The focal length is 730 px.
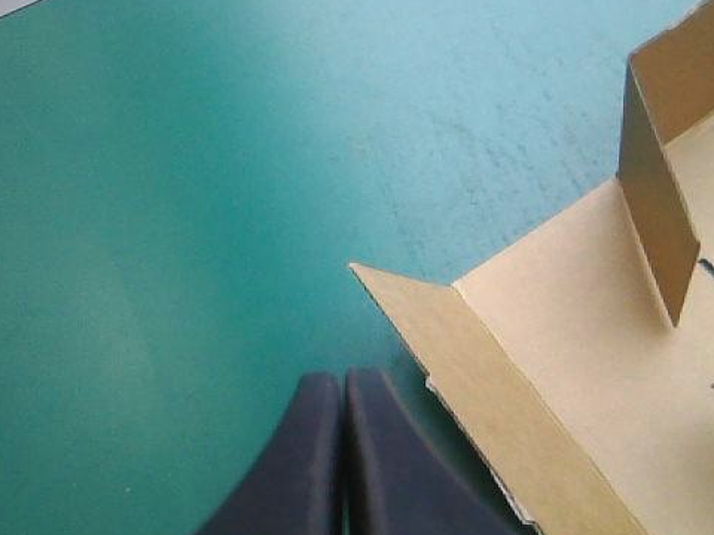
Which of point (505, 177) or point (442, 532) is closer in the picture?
point (442, 532)

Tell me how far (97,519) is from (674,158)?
0.349m

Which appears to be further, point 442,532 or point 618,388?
point 618,388

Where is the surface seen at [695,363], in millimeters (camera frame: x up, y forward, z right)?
(-43, 344, 153)

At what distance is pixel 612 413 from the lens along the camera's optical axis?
342 mm

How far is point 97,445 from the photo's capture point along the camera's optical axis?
39.4 cm

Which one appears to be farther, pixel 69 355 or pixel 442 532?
pixel 69 355

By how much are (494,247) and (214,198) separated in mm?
171

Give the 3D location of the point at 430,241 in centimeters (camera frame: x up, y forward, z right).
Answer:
(1.4, 40.4, 4.0)

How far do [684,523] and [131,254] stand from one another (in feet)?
1.046

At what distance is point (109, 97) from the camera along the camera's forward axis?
500mm

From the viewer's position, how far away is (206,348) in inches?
15.91

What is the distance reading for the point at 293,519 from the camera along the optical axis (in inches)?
3.03

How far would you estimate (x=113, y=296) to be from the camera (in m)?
0.431

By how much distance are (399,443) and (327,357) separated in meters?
0.297

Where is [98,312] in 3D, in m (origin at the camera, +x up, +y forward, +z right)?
(-0.026, 0.428, -0.151)

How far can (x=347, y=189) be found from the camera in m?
0.428

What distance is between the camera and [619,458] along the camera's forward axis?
0.335m

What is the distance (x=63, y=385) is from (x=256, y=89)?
0.217 metres

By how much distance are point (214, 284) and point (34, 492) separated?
0.467 feet

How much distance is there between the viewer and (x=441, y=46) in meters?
0.458
